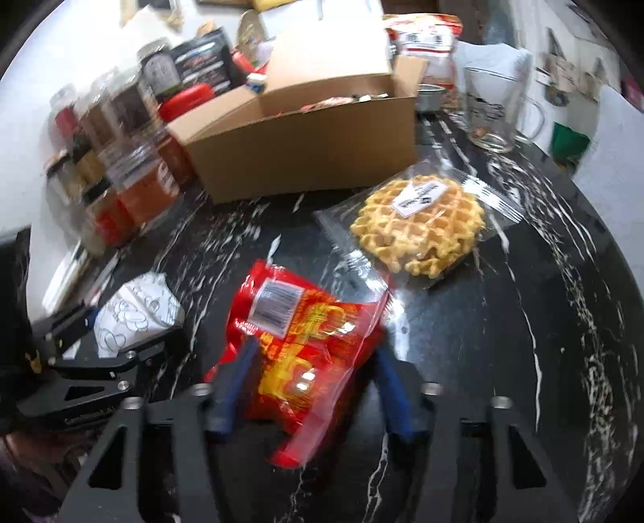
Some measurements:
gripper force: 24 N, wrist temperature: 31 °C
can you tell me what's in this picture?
a gripper is reaching toward a red snack packet on a black marbled table, with a wrapped waffle, an open cardboard box, spice jars and a glass mug around it.
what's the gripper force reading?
24 N
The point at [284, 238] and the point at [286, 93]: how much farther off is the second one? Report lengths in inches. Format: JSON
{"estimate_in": 5.6}
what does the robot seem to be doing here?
picking up a snack packet
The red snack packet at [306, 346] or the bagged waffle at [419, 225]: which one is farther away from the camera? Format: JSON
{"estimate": "bagged waffle"}
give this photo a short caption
gripper over snacks on a marbled table
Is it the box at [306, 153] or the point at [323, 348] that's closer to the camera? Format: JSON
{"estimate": "point at [323, 348]"}
